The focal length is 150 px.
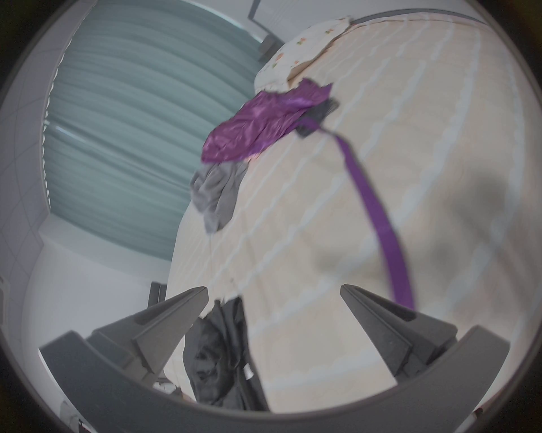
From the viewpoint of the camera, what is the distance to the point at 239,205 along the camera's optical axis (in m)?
0.349

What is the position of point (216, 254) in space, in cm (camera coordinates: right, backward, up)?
(-13.6, -35.2, -9.6)

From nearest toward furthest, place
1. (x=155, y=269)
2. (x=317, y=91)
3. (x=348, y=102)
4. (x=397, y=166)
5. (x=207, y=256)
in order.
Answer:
1. (x=397, y=166)
2. (x=348, y=102)
3. (x=317, y=91)
4. (x=207, y=256)
5. (x=155, y=269)

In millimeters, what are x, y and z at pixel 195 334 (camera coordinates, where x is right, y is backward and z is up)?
(-175, -260, -275)

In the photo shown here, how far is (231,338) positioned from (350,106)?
16.01 inches

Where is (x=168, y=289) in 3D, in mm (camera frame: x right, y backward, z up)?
(-752, -871, -536)

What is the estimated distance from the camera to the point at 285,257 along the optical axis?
7.17 inches

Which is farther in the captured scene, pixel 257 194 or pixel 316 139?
pixel 257 194

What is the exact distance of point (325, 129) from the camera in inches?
7.97

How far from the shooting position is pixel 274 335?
14.8cm

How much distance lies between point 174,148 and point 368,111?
1666 millimetres

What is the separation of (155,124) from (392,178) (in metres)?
1.745

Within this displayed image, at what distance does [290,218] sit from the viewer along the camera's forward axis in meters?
0.201

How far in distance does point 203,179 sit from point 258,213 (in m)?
0.207

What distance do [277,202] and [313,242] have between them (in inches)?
3.90

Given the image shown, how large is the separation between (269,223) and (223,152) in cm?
26.4

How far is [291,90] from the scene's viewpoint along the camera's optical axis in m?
0.268

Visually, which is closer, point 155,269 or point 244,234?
point 244,234

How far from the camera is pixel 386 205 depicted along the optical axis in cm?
11.0

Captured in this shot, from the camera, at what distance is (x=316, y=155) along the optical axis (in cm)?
20.3

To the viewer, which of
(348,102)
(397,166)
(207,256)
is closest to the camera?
(397,166)

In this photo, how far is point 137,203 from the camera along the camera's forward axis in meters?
1.474

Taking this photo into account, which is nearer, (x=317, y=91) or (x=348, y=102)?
(x=348, y=102)
